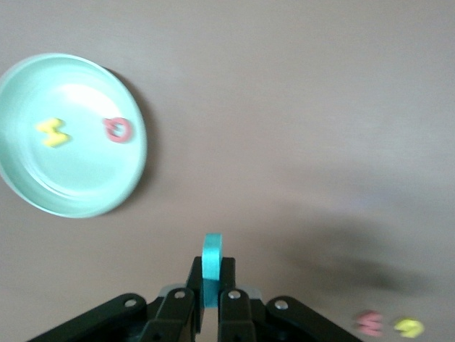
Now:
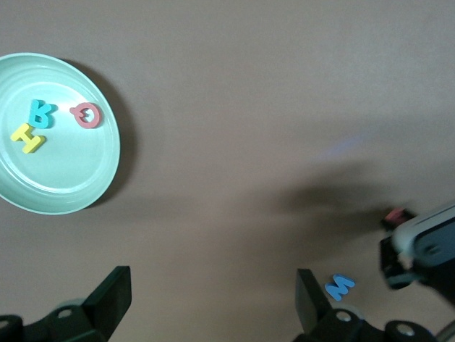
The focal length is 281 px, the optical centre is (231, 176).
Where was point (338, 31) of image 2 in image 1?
[379, 125]
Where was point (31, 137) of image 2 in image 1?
[57, 132]
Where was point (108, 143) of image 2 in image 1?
[129, 161]
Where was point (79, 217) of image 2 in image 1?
[76, 221]
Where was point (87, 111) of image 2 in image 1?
[119, 126]
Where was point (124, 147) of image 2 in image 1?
[144, 169]
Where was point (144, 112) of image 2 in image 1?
[173, 143]
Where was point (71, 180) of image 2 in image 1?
[81, 184]
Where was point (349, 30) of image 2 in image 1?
[389, 128]
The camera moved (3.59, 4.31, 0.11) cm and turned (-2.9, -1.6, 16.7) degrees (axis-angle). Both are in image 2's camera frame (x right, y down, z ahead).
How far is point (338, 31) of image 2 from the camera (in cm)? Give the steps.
In image 1: (379, 125)
Lens distortion: small
Corrected for the turn = (379, 125) rotated by (2.9, 1.6, -16.7) degrees = (368, 67)
Disparity in y = 67 - 31 = 36 px
Pixels from centre = 67 - 176 = -109 px
Depth = (focal length × move down - pixels from centre × move ahead) / disparity = (281 × 4.31 - (-109) × 0.11) / 36 = (1211.11 - (-11.99)) / 36 = 1223.1 / 36 = 34.0 cm
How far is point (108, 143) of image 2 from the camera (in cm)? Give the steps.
In image 1: (129, 161)
Lens distortion: small
Corrected for the turn = (129, 161) rotated by (2.9, 1.6, -16.7) degrees = (136, 176)
Disparity in y = 176 - 143 = 33 px
Pixels from centre = 176 - 176 = 0 px
Depth = (focal length × move down - pixels from centre × move ahead) / disparity = (281 × 4.31 - 0 × 0.11) / 33 = (1211.11 - 0) / 33 = 1211.11 / 33 = 36.7 cm
